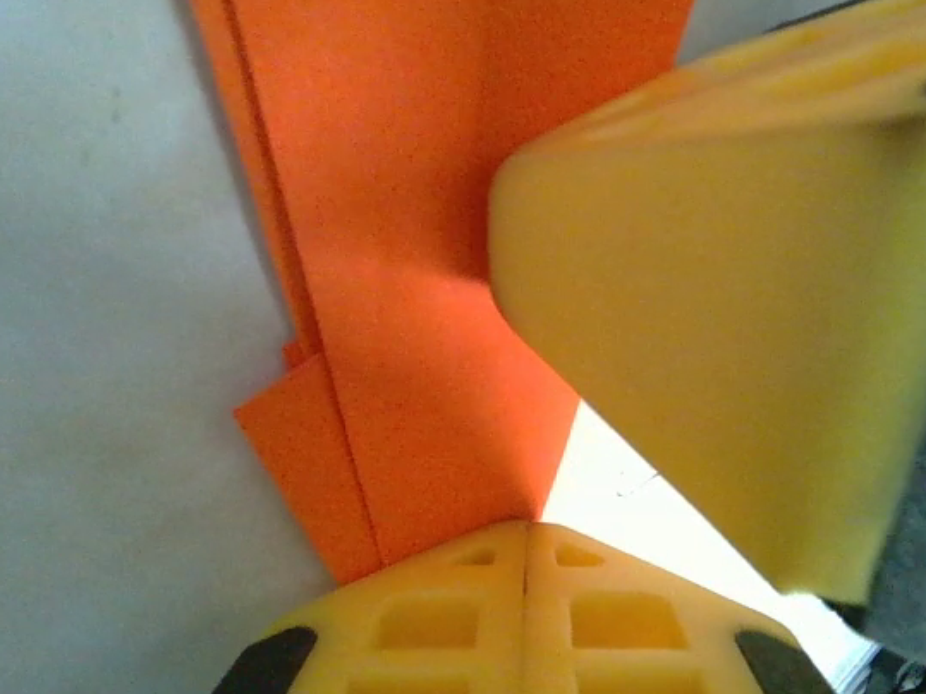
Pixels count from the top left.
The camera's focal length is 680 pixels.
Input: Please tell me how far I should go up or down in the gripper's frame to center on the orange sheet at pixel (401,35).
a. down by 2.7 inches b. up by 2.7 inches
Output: b.
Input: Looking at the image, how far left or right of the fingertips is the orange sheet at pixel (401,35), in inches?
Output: left by 0.4 inches
